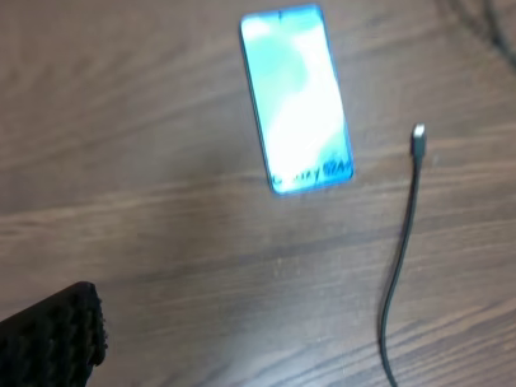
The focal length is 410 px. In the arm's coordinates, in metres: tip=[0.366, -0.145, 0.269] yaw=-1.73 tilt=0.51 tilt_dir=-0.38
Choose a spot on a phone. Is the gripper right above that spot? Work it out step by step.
Phone: at (284, 37)
Where the gripper would land: (262, 208)
Gap right in the image ≈ 0.017 m
Gap up in the image ≈ 0.150 m
Image right, in the arm's axes = (cos(yaw), sin(yaw)) = (cos(-1.73), sin(-1.73)) = (-0.159, -0.987)
Image up, in the arm's axes = (-sin(yaw), cos(yaw)) = (0.987, -0.159)
Move = gap right · image right + gap up · image up = 0.017 · (-0.159, -0.987) + 0.150 · (0.987, -0.159) = (0.145, -0.041) m
Goal = tip + move = (0.366, -0.145) + (0.145, -0.041) = (0.511, -0.186) m
Distance to move = √(0.145² + (-0.041)²) = 0.151 m
Lined up (within 0.02 m)? 0.151 ≥ 0.02, so no
